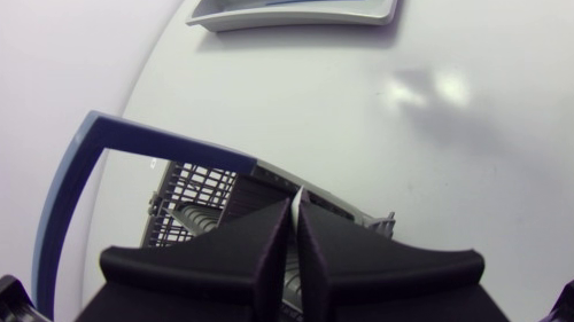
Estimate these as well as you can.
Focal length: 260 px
> Work out which of the blue handle at [74, 189] and pixel [178, 23] is closer to the camera.
The blue handle at [74, 189]
> Work out whether pixel [302, 55] or pixel [400, 119] is the more distant one.
Pixel [302, 55]
> At what distance from the camera does pixel [140, 17] appear in cm? No need to be exact.
54 centimeters
> Next, the distance between the blue handle at [74, 189] and pixel [83, 159]. Use cm. No need to be exact.
1 centimeter
